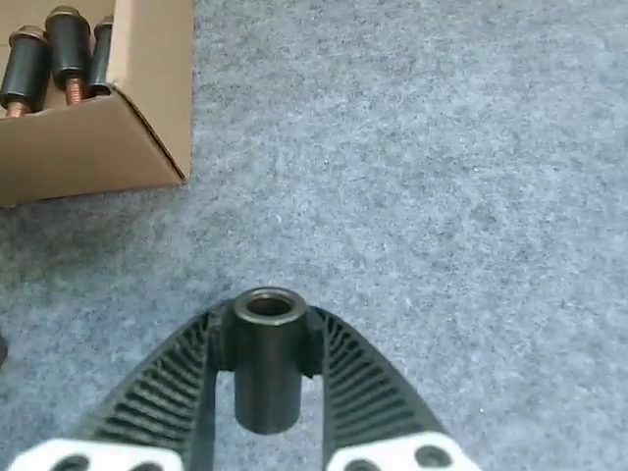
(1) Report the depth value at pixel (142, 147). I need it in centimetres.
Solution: 17.2 centimetres.
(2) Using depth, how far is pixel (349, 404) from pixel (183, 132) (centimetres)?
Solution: 15.4 centimetres.
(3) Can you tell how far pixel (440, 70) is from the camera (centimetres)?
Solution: 21.7 centimetres.
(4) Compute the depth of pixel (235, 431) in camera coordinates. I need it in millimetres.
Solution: 165 millimetres.
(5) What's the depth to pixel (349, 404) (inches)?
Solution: 3.5 inches.
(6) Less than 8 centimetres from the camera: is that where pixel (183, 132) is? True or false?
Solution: False.
